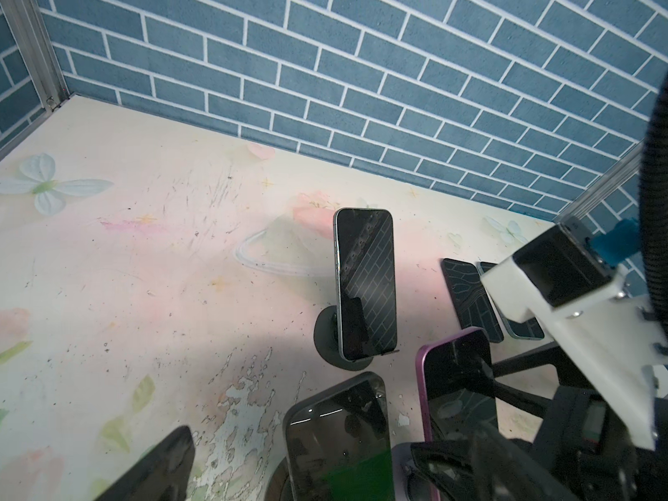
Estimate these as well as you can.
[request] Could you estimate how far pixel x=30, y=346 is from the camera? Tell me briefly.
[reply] From the viewpoint of this photo, pixel x=30, y=346 is 251 millimetres away.
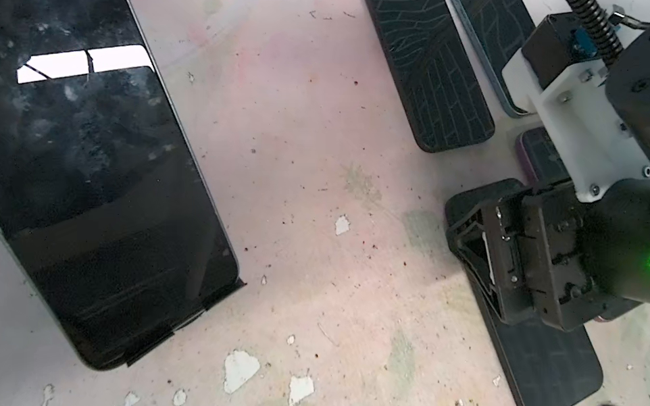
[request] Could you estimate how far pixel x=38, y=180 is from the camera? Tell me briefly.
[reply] From the viewpoint of this photo, pixel x=38, y=180 is 172 millimetres away.
